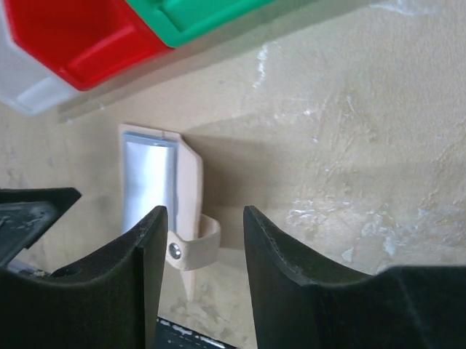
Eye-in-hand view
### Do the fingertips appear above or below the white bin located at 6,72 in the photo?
Below.

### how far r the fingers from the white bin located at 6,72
Approximately 32.0 centimeters.

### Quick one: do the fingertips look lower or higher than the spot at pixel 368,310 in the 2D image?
Higher.

